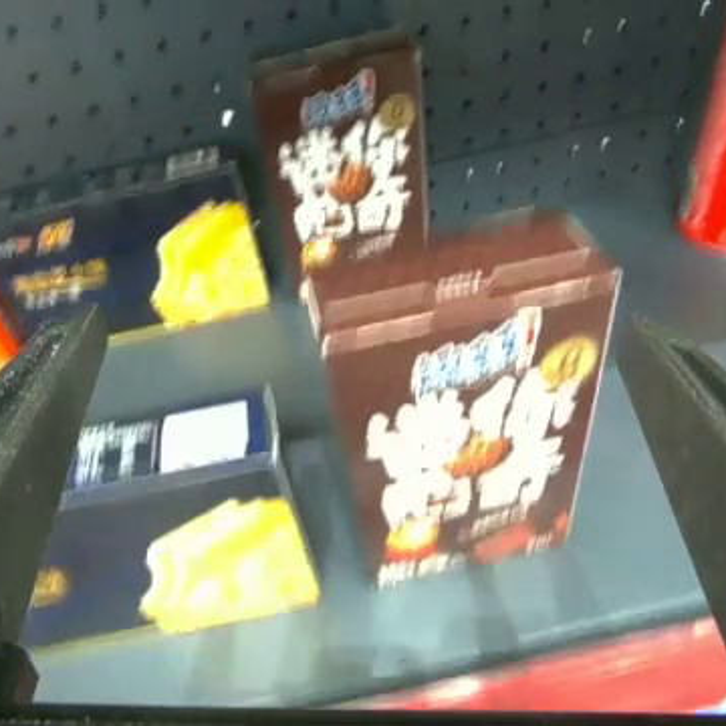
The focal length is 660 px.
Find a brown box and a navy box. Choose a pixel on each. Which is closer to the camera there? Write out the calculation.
Brown box: pixel (462, 325), depth ≈ 19.5 cm
Navy box: pixel (176, 557), depth ≈ 25.5 cm
Compare the depths: 19.5 < 25.5
Closer: brown box
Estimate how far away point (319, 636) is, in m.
0.29
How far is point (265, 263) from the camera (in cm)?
45.6
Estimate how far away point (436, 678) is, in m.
0.27
